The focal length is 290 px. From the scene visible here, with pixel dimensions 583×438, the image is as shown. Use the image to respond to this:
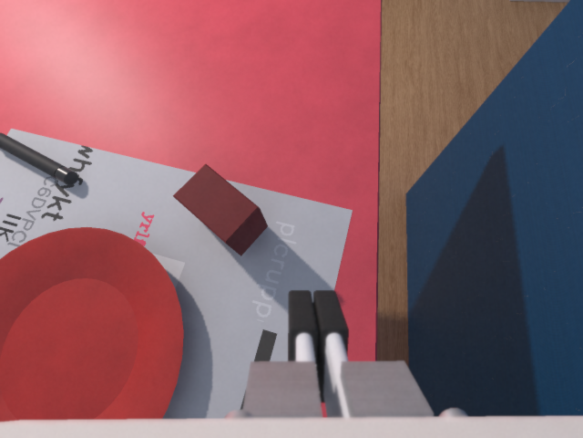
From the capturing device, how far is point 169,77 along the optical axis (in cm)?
34.4

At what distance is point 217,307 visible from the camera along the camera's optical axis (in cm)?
26.0

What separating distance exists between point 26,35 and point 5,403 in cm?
43.4

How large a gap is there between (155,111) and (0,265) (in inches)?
8.27

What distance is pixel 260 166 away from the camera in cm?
30.1

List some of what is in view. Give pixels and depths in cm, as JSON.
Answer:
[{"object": "marker", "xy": [38, 160], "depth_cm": 29.9}, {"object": "block", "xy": [222, 209], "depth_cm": 22.9}, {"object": "plate", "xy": [86, 329], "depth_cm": 25.6}]

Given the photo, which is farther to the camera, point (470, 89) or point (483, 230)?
point (470, 89)

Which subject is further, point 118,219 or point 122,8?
point 122,8

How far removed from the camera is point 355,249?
0.885ft

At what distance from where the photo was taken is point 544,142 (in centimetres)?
39.4

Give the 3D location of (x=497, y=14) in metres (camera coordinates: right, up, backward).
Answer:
(0.871, 0.863, -1.209)

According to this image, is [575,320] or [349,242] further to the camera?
[575,320]

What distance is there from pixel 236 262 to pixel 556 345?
0.399 m

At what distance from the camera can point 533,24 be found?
118.3 cm

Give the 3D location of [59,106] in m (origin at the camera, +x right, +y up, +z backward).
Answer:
(-0.274, 0.133, -0.339)

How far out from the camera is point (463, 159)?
613 millimetres

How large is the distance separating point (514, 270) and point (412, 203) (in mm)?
502

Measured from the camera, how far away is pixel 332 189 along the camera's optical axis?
28.9cm
